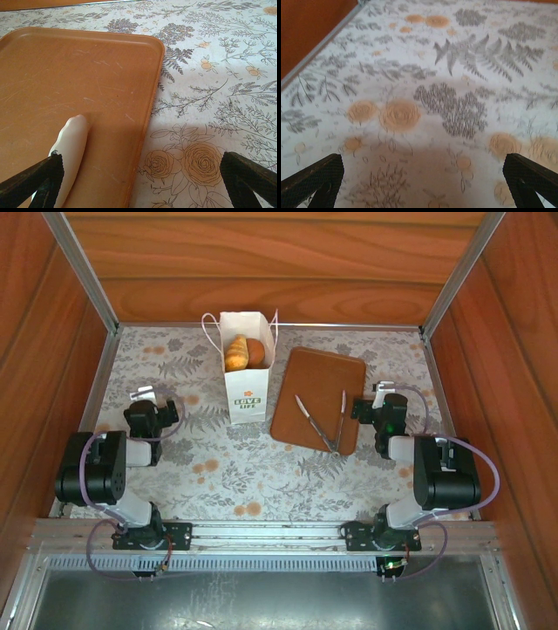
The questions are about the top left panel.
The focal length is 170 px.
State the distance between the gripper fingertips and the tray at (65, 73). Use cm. 18.3 centimetres
